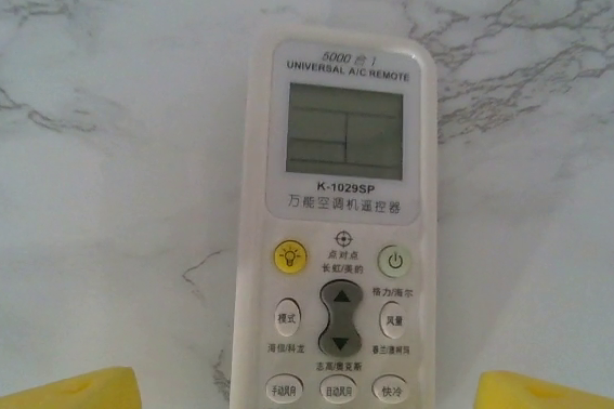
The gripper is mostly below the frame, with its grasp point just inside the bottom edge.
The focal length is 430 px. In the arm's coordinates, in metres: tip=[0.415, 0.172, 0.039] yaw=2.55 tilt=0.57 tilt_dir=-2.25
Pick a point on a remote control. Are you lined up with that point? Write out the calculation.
Remote control: pixel (332, 369)
Spot straight below the gripper: (306, 385)
Error right in the image ≈ 0.006 m
Error up in the image ≈ 0.004 m
Image right, in the arm's axes = (cos(yaw), sin(yaw)) = (cos(2.55), sin(2.55)) = (-0.830, 0.558)
Image up, in the arm's axes = (-sin(yaw), cos(yaw)) = (-0.558, -0.830)
Move = error right × image right + error up × image up = 0.006 × (-0.830, 0.558) + 0.004 × (-0.558, -0.830) = (-0.007, 0.000) m
Goal = tip + move = (0.415, 0.172) + (-0.007, 0.000) = (0.408, 0.172) m
Length of the move = √((-0.007)² + 0.000²) = 0.007 m
Lined up (within 0.02 m)? 0.007 < 0.02, so yes
